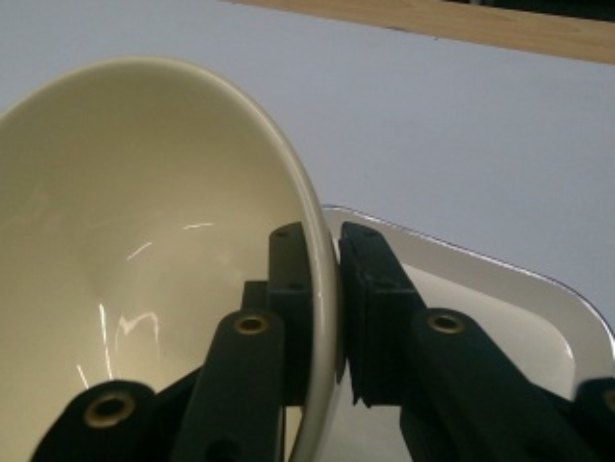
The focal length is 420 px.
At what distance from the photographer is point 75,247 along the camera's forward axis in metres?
0.17

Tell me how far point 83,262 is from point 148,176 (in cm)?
4.6

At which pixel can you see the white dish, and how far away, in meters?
(502, 308), 0.194 meters

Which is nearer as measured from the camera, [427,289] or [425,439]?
[425,439]

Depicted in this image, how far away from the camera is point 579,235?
0.22m

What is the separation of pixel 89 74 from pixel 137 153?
35 millimetres

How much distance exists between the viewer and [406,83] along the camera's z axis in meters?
0.30

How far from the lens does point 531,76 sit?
0.30 m

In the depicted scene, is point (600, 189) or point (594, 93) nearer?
point (600, 189)

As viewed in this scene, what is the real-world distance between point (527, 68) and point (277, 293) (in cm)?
30.7

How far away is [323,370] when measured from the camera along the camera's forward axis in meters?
0.08

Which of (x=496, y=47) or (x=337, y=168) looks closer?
(x=337, y=168)

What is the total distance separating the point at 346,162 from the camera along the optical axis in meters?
0.26

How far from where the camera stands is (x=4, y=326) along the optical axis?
5.89 inches

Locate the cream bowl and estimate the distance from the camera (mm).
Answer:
(100, 280), 168 mm

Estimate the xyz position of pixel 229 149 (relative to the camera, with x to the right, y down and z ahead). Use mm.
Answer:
(-26, -27, 138)

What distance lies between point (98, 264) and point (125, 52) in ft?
0.90

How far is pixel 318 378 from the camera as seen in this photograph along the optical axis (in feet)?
0.25

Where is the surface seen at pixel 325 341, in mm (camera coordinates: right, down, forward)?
(3, 20, 77)
